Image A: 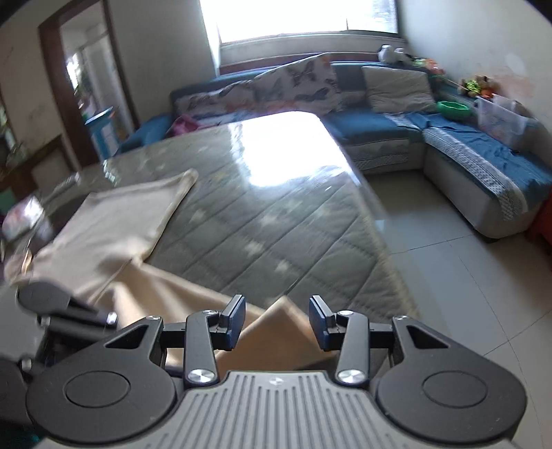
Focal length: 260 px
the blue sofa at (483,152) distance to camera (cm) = 98.5
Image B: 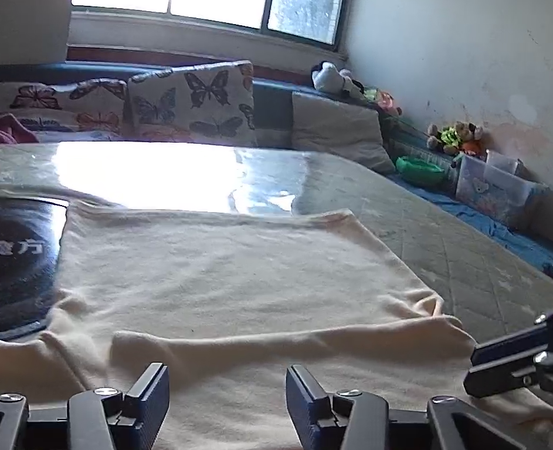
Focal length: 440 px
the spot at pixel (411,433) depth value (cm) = 8.8
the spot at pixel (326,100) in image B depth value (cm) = 229.9
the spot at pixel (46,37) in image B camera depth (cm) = 163.5
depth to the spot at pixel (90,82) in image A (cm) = 259.5
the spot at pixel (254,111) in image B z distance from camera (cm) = 215.7
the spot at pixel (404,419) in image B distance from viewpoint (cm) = 9.0
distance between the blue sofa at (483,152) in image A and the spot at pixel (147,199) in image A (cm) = 151.1
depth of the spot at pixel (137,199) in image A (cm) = 38.8
